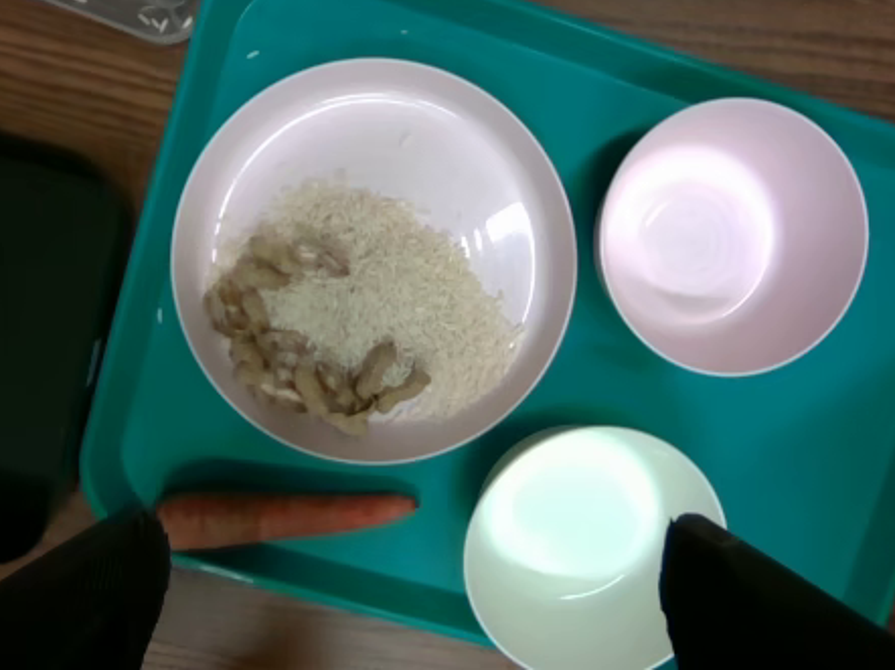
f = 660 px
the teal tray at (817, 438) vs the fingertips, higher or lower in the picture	Higher
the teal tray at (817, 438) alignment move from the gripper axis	21 centimeters right, 14 centimeters down
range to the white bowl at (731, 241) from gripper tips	29 centimeters
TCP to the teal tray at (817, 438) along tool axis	20 centimeters
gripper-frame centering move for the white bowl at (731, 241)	16 centimeters right, 4 centimeters down
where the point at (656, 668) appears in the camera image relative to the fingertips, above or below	Below
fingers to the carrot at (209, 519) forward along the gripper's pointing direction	16 centimeters
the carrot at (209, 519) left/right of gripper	Left
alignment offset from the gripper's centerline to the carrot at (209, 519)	9 centimeters left, 15 centimeters down
